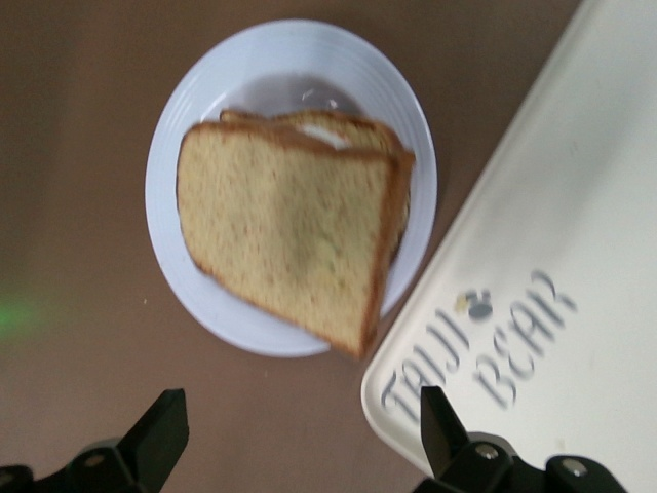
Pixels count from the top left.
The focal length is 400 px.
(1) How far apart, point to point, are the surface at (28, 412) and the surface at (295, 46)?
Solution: 47cm
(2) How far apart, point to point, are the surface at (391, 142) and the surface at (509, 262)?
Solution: 10cm
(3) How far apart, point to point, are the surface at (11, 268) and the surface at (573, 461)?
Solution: 53cm
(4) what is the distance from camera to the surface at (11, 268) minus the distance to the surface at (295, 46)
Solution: 17cm
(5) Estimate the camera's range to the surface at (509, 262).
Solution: 24cm
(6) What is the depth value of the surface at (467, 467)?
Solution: 10cm
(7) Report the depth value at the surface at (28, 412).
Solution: 43cm
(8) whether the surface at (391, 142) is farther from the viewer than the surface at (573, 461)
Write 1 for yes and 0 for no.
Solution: 1
